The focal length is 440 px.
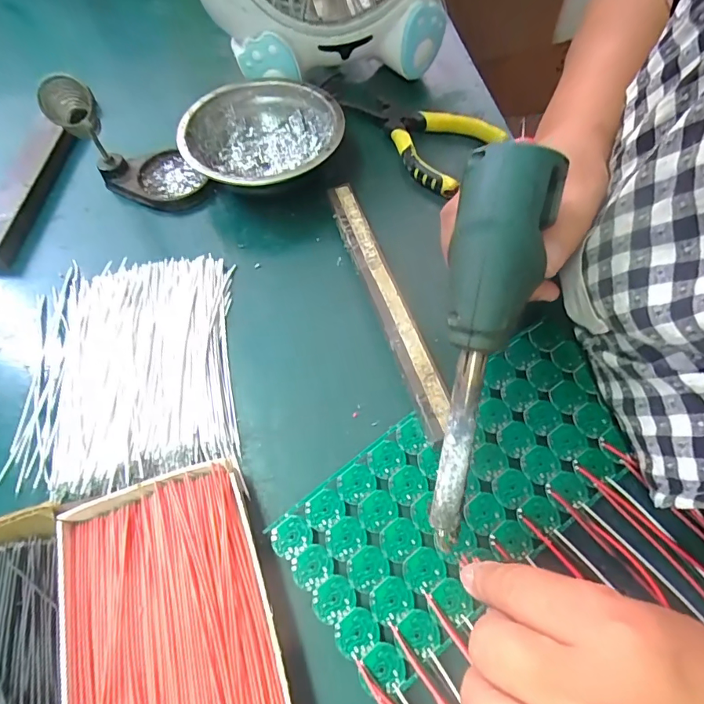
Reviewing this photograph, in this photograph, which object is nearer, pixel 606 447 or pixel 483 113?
pixel 606 447

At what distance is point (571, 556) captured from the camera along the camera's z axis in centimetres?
22.1

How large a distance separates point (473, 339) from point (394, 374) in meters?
0.098

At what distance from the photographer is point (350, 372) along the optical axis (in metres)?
0.283

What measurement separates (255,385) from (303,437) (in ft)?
0.155

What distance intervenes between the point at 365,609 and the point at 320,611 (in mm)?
23

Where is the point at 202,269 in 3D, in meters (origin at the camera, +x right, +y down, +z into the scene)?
(-0.110, -0.061, 0.322)

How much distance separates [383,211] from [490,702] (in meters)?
0.316

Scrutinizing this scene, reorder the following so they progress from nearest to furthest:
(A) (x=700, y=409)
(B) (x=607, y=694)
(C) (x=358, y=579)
(B) (x=607, y=694) → (A) (x=700, y=409) → (C) (x=358, y=579)

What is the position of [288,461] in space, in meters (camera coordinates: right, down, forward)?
(-0.038, 0.065, 0.261)

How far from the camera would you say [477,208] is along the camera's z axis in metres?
0.184

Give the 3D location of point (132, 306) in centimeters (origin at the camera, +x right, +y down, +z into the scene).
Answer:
(-15.0, -3.1, 29.9)

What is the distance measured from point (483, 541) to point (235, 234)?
276 mm

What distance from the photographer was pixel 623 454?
24.3 cm

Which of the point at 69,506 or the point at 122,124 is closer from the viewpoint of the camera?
the point at 69,506

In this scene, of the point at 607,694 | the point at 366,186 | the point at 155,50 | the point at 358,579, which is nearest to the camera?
the point at 607,694

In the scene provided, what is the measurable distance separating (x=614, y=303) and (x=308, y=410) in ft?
0.576

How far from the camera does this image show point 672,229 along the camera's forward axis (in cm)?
18.5

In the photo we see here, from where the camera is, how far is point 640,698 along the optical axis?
13.3 cm

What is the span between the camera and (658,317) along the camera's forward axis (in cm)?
18.2

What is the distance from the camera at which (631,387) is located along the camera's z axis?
8.45 inches

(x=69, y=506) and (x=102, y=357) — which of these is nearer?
(x=69, y=506)

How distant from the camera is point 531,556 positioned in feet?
0.735
